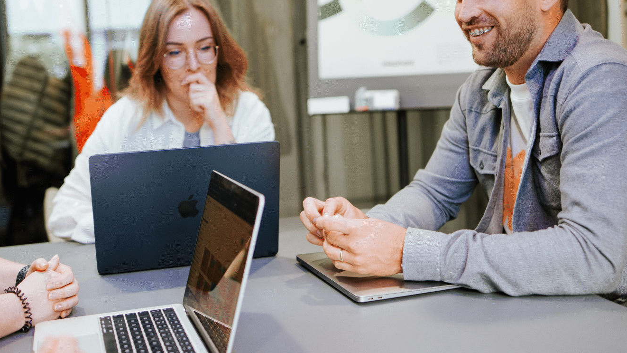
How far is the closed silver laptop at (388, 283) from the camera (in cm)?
117.6
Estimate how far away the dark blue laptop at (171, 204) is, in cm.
132.5
